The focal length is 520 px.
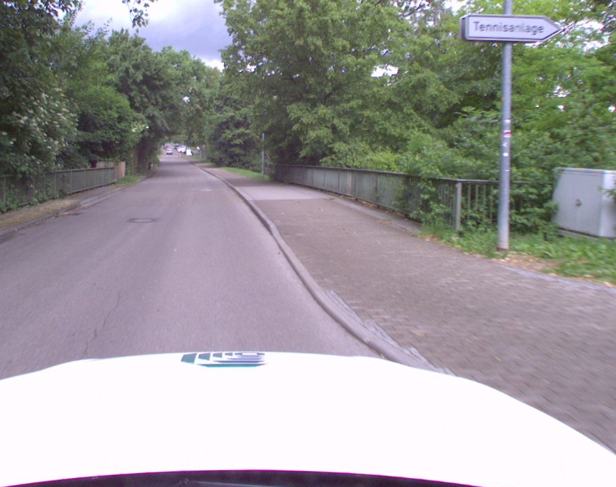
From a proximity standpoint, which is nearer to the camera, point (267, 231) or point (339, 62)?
point (267, 231)

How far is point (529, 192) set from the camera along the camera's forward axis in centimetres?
966

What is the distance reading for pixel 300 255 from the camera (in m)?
7.96

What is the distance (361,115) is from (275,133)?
444cm

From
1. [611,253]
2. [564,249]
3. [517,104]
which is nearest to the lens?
[611,253]

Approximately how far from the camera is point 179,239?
31.2ft

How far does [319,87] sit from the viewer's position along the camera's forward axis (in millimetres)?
22404

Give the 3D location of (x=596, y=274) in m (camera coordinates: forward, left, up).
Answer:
(6.66, -3.17, -0.27)

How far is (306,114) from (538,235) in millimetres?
15284

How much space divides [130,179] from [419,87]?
58.5 ft

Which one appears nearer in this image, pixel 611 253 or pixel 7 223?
pixel 611 253

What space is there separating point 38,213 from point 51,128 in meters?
2.69

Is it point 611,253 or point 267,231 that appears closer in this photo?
point 611,253

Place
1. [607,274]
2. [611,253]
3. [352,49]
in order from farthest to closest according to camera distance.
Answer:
[352,49] → [611,253] → [607,274]

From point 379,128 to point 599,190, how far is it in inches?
579

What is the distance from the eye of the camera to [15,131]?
12313mm

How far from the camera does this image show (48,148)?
13.3 m

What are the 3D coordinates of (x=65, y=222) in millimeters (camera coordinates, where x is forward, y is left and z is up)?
(11687, 5858, 444)

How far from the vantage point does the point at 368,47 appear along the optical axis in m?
27.0

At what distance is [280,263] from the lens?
757 centimetres

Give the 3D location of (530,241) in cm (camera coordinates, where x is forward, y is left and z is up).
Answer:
(857, -322, 11)

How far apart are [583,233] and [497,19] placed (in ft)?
11.9

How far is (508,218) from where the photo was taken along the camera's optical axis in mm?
9658
